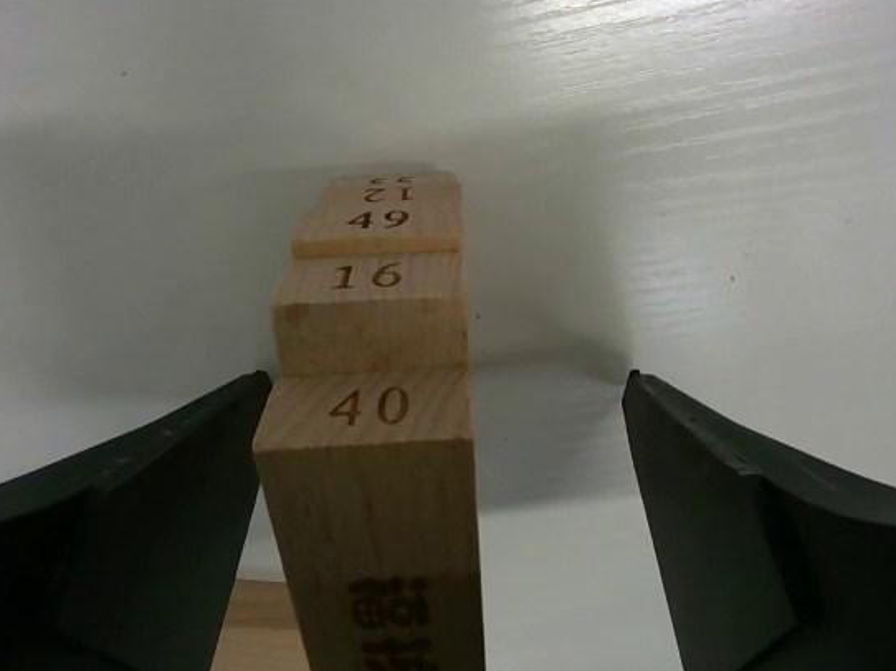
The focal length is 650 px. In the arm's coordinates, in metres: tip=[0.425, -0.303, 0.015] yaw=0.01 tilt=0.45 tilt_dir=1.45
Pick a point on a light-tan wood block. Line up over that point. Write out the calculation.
Light-tan wood block: pixel (414, 222)
Where the gripper would land: (444, 387)
Offset right in the image ≈ -0.005 m
Offset up in the image ≈ 0.048 m
Image right, in the arm's axes = (cos(yaw), sin(yaw)) = (cos(0.01), sin(0.01)) = (1.000, 0.010)
Image up, in the arm's axes = (-sin(yaw), cos(yaw)) = (-0.010, 1.000)
Move = offset right × image right + offset up × image up = -0.005 × (1.000, 0.010) + 0.048 × (-0.010, 1.000) = (-0.005, 0.048) m
Goal = tip + move = (0.425, -0.303) + (-0.005, 0.048) = (0.420, -0.255) m
Distance to move = √((-0.005)² + 0.048²) = 0.048 m
Lined up before the move (within 0.02 m)? 0.048 ≥ 0.02, so no
